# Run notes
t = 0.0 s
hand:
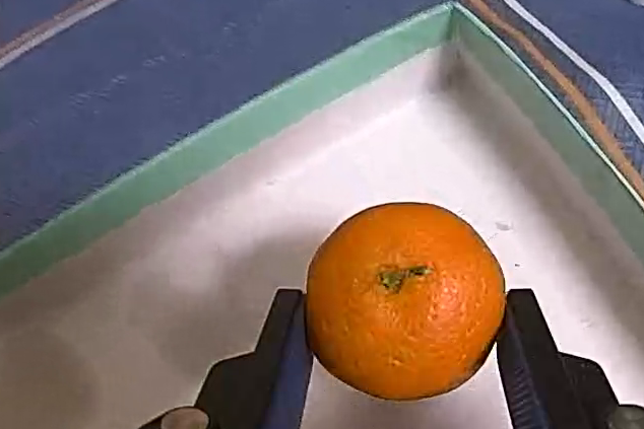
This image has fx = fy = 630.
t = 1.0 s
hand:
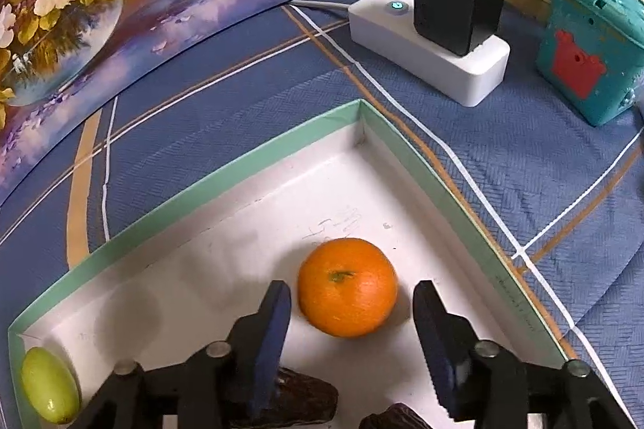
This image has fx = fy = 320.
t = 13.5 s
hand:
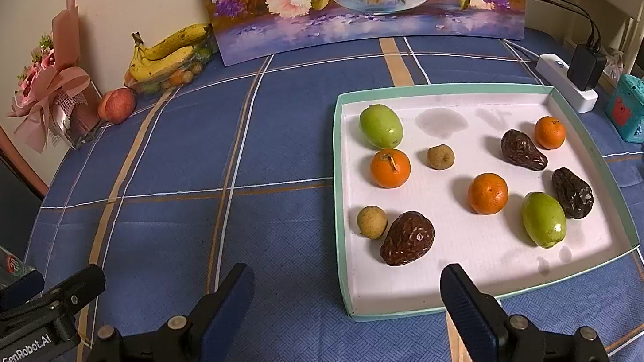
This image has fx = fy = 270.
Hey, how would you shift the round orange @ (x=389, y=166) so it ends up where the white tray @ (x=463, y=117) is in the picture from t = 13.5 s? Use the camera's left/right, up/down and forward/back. 99 millimeters to the right, then 66 millimeters up, then 60 millimeters forward
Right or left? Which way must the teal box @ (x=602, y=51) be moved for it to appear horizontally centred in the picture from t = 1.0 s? Left
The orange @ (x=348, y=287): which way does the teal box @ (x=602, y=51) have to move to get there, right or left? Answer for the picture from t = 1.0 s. Left
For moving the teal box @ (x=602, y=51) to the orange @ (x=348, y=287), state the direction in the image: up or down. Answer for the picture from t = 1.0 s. Down
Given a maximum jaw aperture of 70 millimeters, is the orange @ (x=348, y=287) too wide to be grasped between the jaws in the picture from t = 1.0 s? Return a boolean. False
